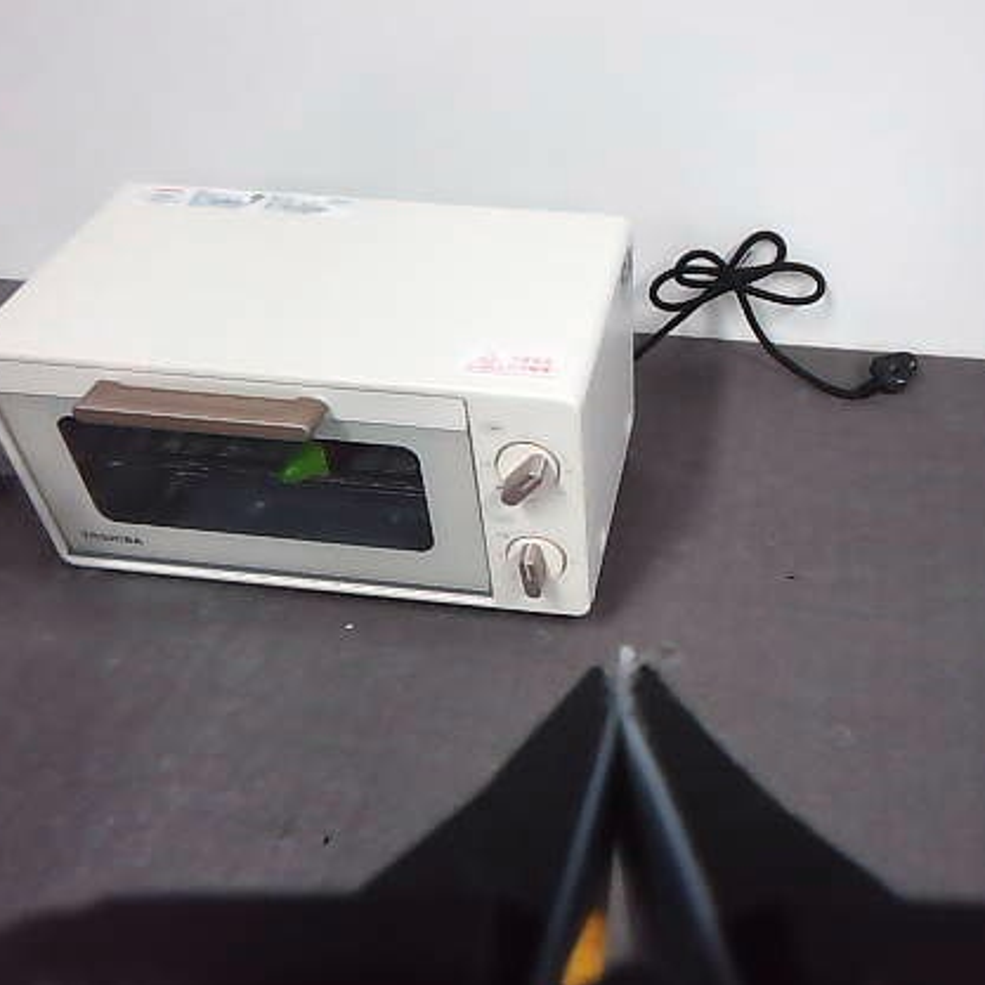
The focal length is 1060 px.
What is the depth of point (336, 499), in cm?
65.1
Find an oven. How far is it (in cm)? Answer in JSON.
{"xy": [324, 277], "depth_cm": 65.5}
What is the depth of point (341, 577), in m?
0.697
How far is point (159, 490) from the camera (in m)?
0.669
